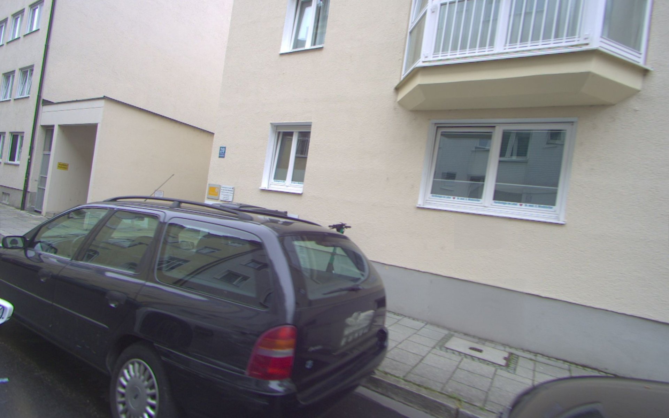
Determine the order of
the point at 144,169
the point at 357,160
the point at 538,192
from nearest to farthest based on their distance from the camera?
the point at 538,192 → the point at 357,160 → the point at 144,169

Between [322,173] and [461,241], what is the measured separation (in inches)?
109

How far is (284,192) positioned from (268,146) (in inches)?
42.4

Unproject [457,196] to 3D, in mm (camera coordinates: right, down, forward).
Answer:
(1911, -334, 5411)

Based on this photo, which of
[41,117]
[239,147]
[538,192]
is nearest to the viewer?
[538,192]

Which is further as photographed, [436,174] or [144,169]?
[144,169]

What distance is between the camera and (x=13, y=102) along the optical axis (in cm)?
1519

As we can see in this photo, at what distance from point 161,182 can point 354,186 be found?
941 centimetres

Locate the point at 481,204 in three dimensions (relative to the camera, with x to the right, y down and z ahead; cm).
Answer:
(219, -20, 520)

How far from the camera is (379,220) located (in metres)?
5.79

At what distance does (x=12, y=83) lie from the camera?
15.8 metres

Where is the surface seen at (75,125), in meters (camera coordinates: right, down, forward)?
(-9.04, -3.11, 11.93)

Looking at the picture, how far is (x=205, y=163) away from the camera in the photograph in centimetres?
1404

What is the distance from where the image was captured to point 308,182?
661cm

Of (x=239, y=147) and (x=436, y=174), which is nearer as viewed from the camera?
(x=436, y=174)

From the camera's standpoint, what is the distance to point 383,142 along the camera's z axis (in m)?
5.85

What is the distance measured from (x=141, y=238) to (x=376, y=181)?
152 inches

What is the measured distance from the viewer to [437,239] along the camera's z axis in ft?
17.3

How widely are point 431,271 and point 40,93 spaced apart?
1629 cm

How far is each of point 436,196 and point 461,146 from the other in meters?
0.87

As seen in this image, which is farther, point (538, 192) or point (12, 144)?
point (12, 144)

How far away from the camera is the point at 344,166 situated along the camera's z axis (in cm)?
623

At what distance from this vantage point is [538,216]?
477cm
